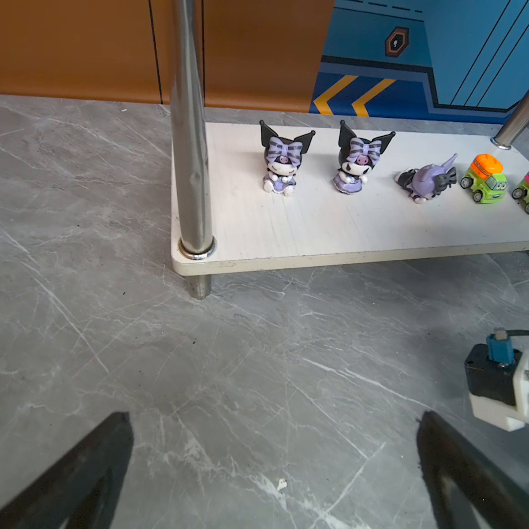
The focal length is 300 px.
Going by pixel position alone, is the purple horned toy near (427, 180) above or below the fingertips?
The purple horned toy near (427, 180) appears above the fingertips in the picture.
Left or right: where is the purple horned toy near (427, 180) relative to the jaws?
The purple horned toy near (427, 180)? right.
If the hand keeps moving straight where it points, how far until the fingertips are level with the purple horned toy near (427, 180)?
That'd be 24.5 cm.
